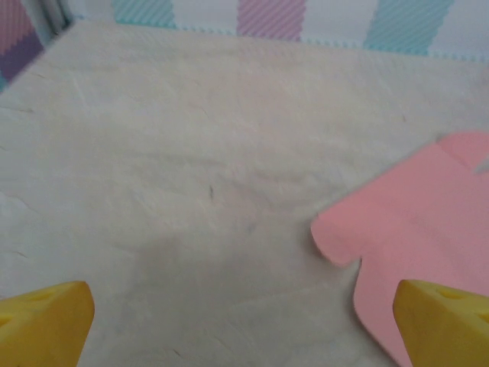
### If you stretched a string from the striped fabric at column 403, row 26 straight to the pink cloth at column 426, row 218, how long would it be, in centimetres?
28.6 cm or so.

